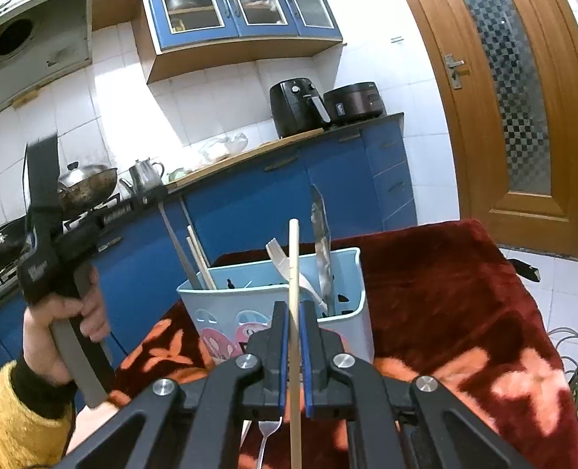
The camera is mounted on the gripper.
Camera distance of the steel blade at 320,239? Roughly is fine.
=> Looks like 25 cm.
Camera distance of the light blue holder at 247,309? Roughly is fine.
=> Looks like 23 cm.
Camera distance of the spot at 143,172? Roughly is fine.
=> Looks like 99 cm.
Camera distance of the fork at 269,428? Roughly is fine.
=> Looks like 20 cm.
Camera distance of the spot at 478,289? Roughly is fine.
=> Looks like 26 cm.
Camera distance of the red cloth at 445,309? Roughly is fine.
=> Looks like 26 cm.
